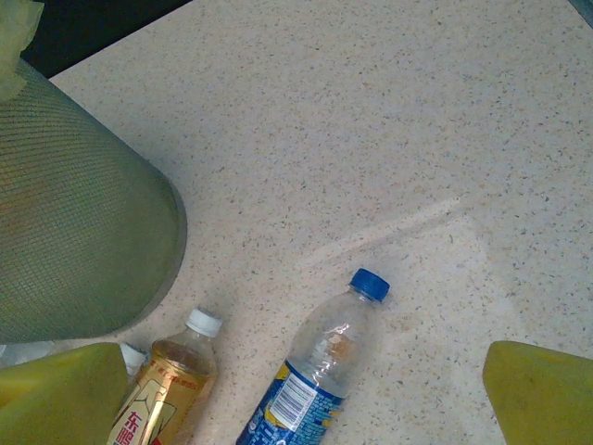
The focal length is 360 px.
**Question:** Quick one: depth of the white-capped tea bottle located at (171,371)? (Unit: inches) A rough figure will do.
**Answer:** 12 inches

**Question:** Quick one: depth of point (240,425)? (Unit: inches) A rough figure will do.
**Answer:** 13 inches

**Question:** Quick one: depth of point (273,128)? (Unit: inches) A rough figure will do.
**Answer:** 16 inches

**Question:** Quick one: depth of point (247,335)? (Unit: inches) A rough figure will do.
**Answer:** 14 inches

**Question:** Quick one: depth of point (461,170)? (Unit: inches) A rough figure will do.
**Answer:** 13 inches

